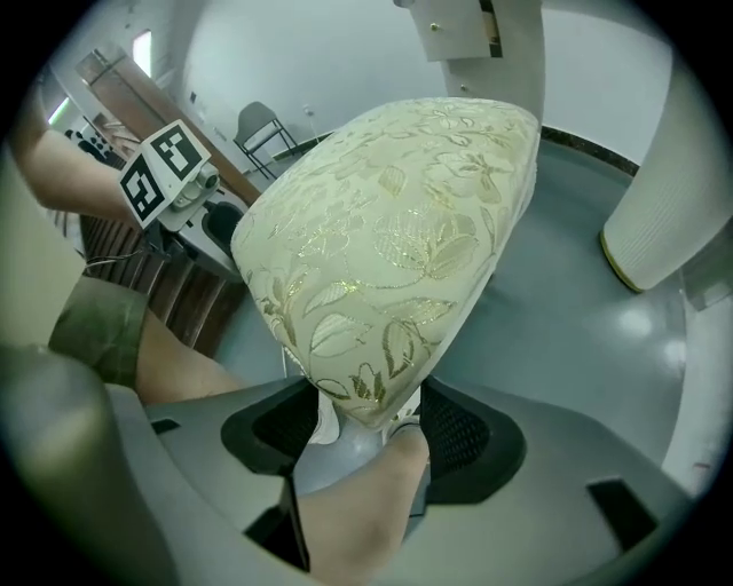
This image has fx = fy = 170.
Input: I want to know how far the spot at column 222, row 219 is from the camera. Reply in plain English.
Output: From the viewpoint of this photo, the spot at column 222, row 219 is 17.5 centimeters away.
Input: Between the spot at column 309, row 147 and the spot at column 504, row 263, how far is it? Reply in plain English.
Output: Measured point to point, the spot at column 504, row 263 and the spot at column 309, row 147 are 241.2 centimeters apart.
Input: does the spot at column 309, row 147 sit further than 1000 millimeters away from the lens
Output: yep
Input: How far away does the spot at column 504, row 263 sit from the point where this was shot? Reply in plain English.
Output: Relative to the camera, the spot at column 504, row 263 sits at a depth of 46.2 centimeters.
